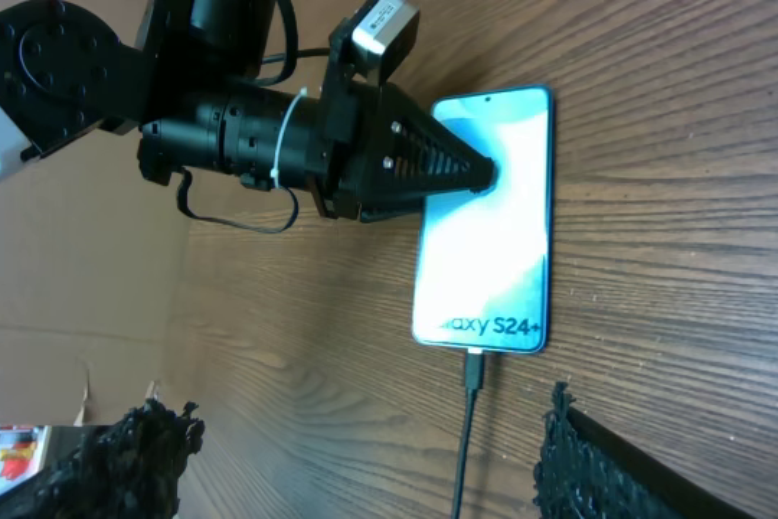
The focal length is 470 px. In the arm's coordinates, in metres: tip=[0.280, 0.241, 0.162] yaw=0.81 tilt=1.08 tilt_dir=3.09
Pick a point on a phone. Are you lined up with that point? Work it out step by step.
Phone: at (486, 229)
Spot straight below the gripper: (682, 417)
Gap right in the picture ~ -0.084 m
Gap up in the picture ~ 0.107 m
Picture right, in the arm's axes = (cos(yaw), sin(yaw)) = (cos(0.81), sin(0.81)) = (0.689, 0.724)
Picture up, in the arm's axes = (-sin(yaw), cos(yaw)) = (-0.724, 0.689)
Move = gap right * picture right + gap up * picture up = -0.084 * (0.689, 0.724) + 0.107 * (-0.724, 0.689) = (-0.135, 0.013) m
Goal = tip + move = (0.280, 0.241) + (-0.135, 0.013) = (0.145, 0.254) m
Distance to move = sqrt((-0.135)**2 + 0.013**2) = 0.136 m
Lined up (within 0.02 m)? 0.136 >= 0.02, so no
